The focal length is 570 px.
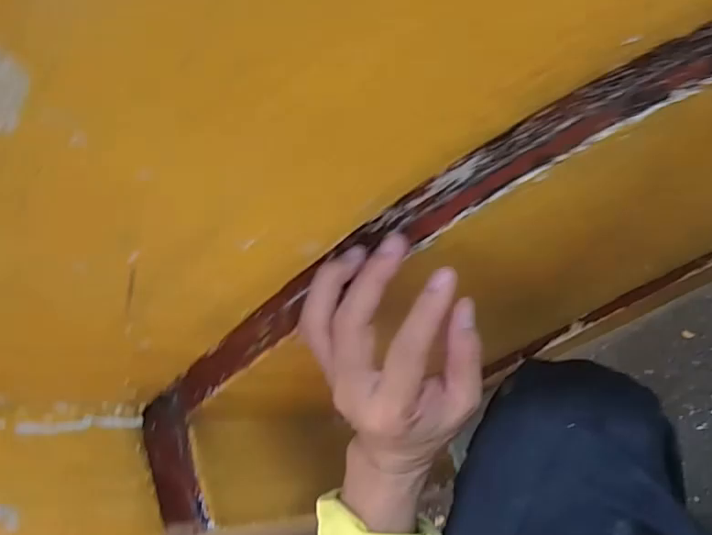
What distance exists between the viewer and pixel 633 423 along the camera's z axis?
0.833ft

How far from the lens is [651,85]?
0.751 ft

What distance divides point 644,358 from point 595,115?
413mm

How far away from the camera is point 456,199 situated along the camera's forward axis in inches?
11.31

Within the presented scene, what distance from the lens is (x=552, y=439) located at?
257 millimetres

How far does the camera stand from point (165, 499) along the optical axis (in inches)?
15.56

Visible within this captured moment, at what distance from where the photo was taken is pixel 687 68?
0.218 metres

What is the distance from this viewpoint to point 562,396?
281 millimetres

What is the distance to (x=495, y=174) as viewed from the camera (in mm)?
275

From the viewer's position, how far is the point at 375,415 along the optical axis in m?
0.294

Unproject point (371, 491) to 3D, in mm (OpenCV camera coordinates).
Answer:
(4, 138, 337)

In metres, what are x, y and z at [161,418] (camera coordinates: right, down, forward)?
(-0.162, 0.109, 0.422)

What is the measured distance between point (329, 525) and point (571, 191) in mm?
257

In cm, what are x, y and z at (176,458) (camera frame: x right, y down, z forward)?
(-15.1, 13.9, 41.5)
